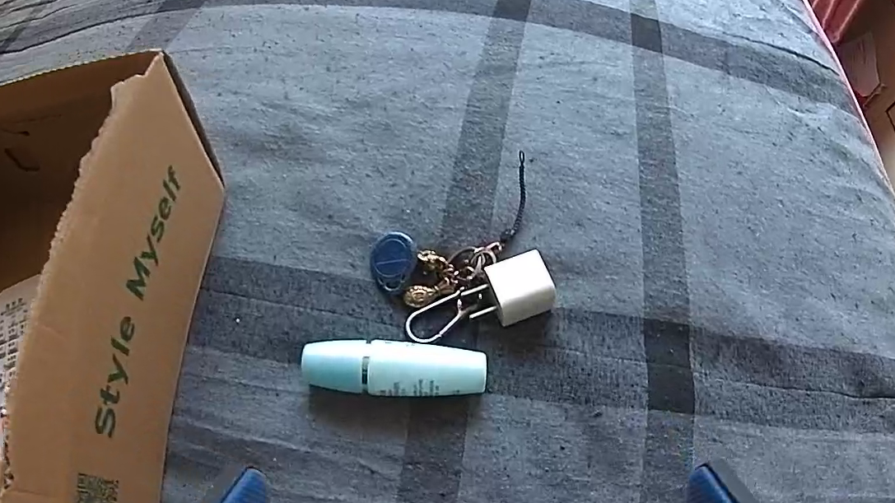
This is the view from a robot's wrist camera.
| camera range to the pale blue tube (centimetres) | 22.9 |
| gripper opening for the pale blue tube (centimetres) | 2.6 |
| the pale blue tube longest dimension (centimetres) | 8.8 |
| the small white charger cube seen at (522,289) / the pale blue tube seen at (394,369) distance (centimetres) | 7.3 |
